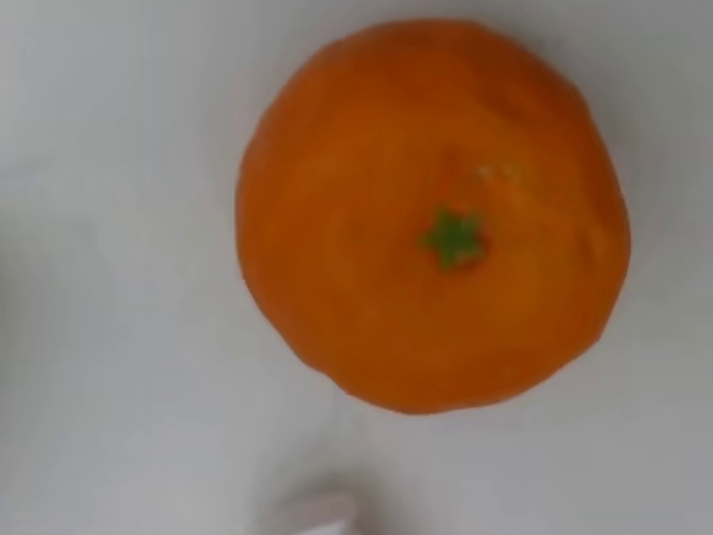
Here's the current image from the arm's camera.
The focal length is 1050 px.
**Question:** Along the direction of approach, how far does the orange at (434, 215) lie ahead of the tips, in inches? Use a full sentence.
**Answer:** Only counting the approach direction, the orange at (434, 215) is forward of the fingertip plane by 2.7 in.

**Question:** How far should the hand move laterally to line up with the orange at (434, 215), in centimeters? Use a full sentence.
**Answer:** The side offset from the fingertips to the orange at (434, 215) works out to 1.1 cm right.

